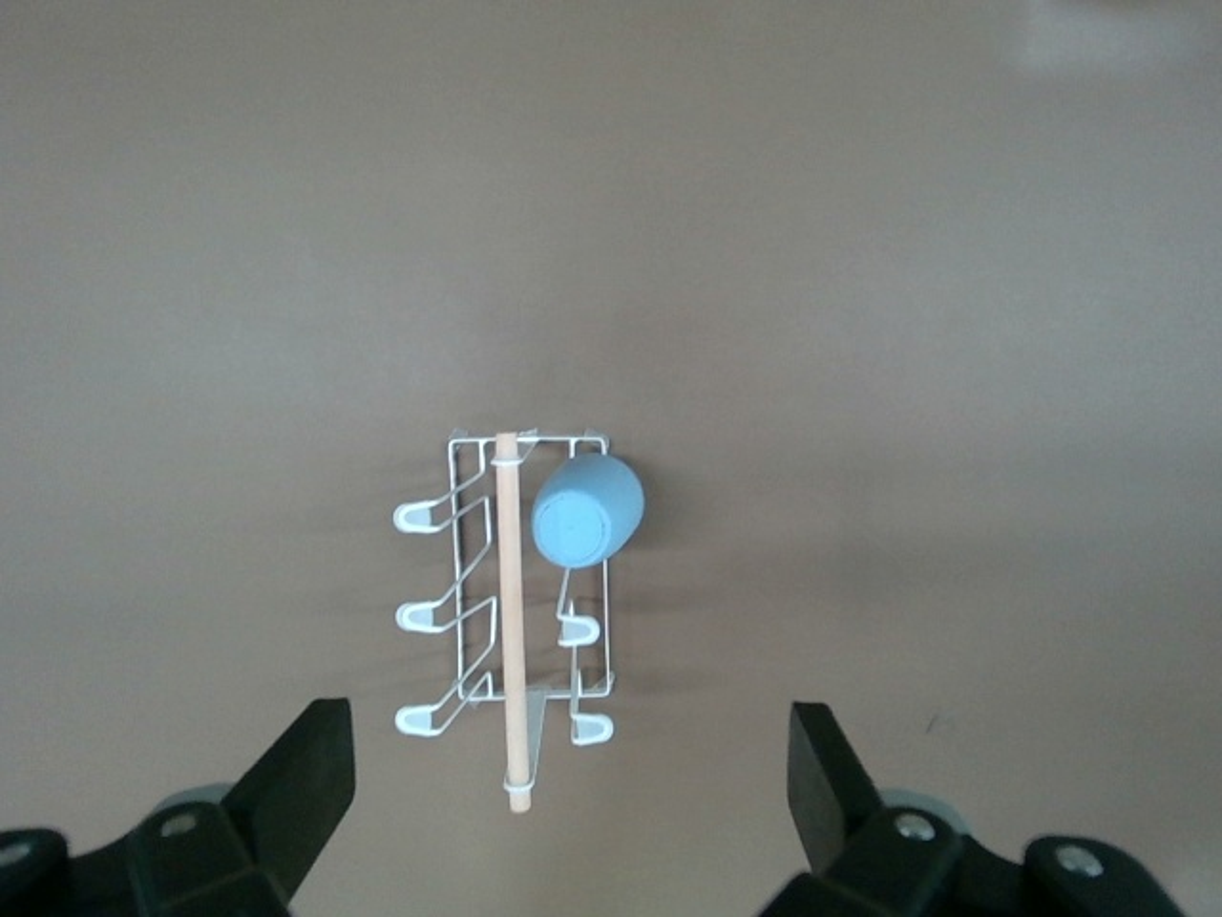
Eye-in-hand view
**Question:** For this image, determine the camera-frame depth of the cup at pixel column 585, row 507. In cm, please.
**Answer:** ~48.0 cm.

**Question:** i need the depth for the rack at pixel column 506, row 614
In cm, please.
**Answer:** ~47.2 cm.

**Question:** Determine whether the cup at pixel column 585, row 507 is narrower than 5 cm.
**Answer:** Nope.

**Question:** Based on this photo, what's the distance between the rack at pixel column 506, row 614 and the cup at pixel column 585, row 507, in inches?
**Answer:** ~3.3 in.

